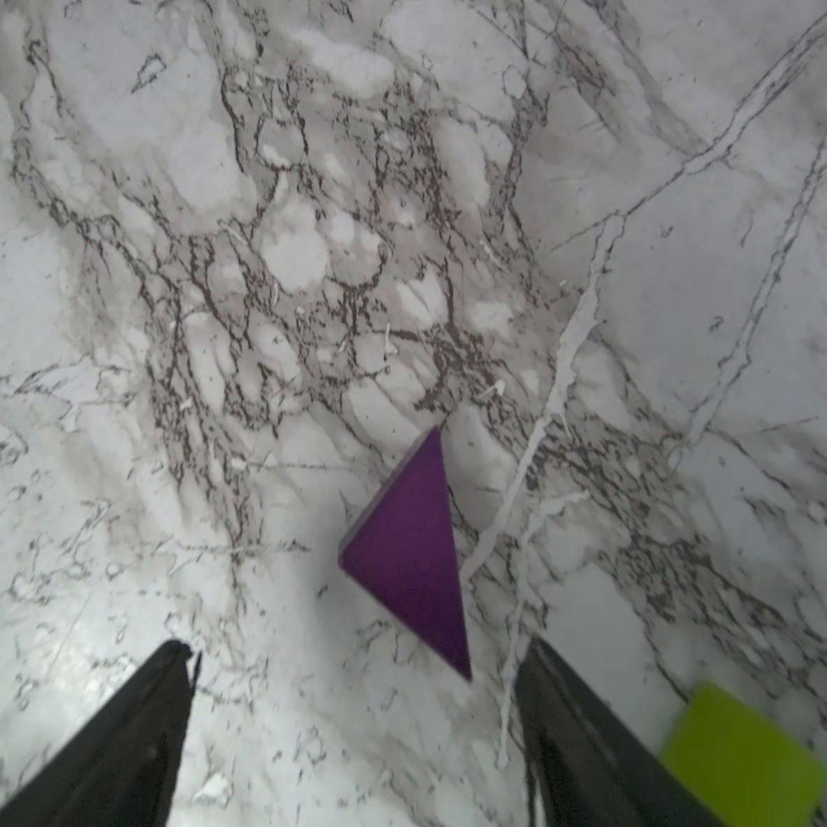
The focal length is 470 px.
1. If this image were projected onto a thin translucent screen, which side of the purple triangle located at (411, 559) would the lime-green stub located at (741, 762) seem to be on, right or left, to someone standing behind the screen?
left
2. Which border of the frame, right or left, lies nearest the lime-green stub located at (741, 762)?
right
